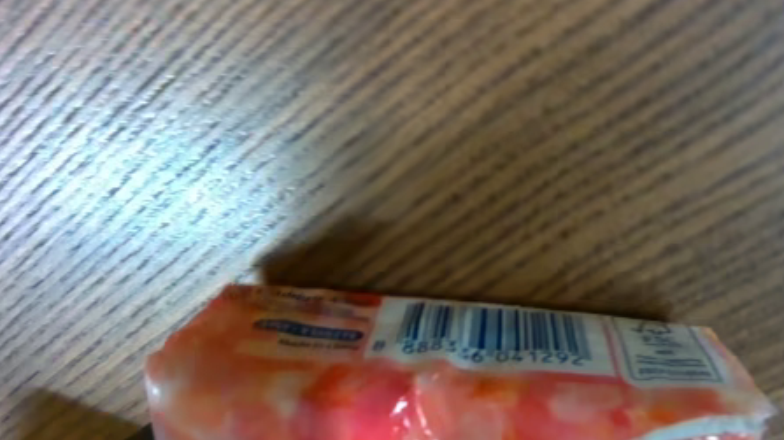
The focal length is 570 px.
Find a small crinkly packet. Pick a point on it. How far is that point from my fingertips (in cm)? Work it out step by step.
Where the fingertips would meet: pixel (438, 430), depth ≈ 9.5 cm
Small crinkly packet: pixel (369, 414), depth ≈ 6.6 cm
Forward = object depth - fingertip depth = 6.6 - 9.5 = -2.9 cm
Right of the fingertips ≈ -0.8 cm
Down from the fingertips ≈ -1.2 cm
Distance = √(forward² + right² + down²) = √((-2.9)² + (-0.8)² + (-1.2)²) = 3.2 cm
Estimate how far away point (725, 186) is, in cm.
7.8
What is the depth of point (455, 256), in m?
0.088
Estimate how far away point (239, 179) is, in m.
0.087
